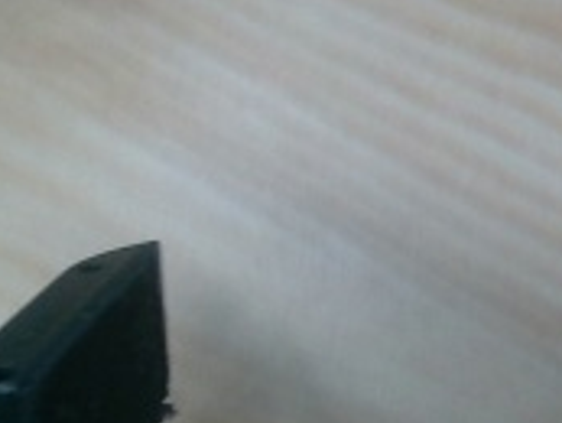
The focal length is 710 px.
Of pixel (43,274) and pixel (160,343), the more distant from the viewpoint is pixel (43,274).
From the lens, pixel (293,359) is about 11.2 cm away.
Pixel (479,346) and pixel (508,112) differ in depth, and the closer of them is pixel (479,346).
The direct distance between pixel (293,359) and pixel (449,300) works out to 2.7 cm.
